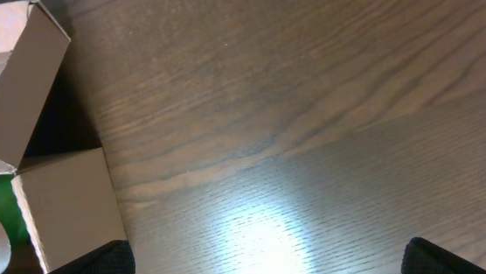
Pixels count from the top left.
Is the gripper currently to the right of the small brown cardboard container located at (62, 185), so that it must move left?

Yes.

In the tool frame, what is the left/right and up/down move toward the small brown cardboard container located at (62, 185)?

To line the gripper up with the small brown cardboard container located at (62, 185) in its own frame, it should move 6.8 inches to the left and 1.9 inches down.

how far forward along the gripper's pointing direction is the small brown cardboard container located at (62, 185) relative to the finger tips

The small brown cardboard container located at (62, 185): 5.2 inches.

